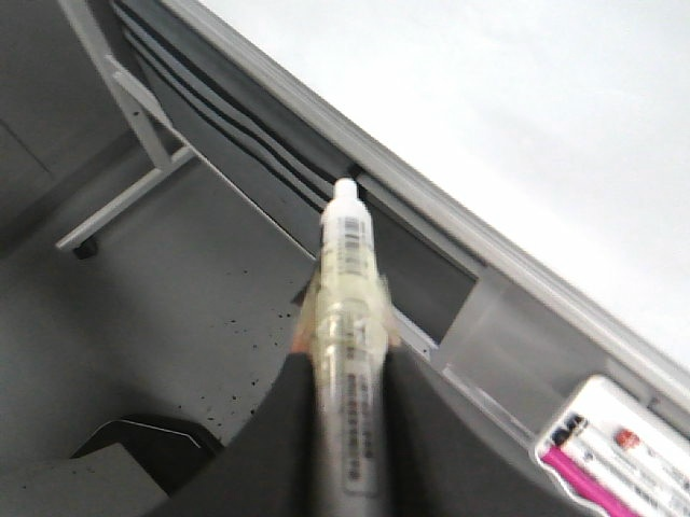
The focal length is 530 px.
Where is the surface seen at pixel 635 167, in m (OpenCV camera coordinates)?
(0.133, -0.037, 0.247)

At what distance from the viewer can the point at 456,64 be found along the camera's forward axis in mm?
282

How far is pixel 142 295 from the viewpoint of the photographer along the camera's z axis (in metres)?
1.180

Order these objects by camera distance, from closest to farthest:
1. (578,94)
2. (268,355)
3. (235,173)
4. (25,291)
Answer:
(578,94) < (235,173) < (268,355) < (25,291)

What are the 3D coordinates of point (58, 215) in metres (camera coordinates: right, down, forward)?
(-0.662, -0.071, 1.214)

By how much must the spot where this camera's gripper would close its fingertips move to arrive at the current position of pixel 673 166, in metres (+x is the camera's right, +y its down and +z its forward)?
(0.144, -0.068, 0.121)

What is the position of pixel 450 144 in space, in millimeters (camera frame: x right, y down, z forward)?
(57, -58, 300)

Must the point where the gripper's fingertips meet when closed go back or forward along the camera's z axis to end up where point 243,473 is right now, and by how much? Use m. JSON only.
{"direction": "back", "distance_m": 0.047}

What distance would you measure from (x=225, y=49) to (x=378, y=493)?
349 mm

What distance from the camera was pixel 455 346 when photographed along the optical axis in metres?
0.578

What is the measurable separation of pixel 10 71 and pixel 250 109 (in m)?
0.628

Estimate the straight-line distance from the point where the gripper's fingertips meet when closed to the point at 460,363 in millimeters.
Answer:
520

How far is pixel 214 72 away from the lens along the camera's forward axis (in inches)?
20.36

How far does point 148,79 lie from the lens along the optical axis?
2.274ft

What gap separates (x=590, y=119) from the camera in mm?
252

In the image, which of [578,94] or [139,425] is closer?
[578,94]

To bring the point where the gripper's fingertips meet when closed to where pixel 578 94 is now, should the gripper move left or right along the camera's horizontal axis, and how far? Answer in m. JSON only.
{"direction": "right", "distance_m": 0.108}

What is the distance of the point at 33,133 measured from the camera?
1.021 m

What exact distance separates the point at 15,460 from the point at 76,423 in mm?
126

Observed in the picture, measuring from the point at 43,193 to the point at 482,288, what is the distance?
1070 mm

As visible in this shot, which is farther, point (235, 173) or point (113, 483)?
point (113, 483)

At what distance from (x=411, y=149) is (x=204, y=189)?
1.042 meters

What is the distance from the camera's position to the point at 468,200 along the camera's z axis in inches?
12.03

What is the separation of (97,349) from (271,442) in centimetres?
119.4

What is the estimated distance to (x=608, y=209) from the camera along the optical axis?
26.1 cm

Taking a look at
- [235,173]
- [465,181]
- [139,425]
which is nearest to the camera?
[465,181]

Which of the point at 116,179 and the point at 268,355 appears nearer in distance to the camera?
the point at 268,355
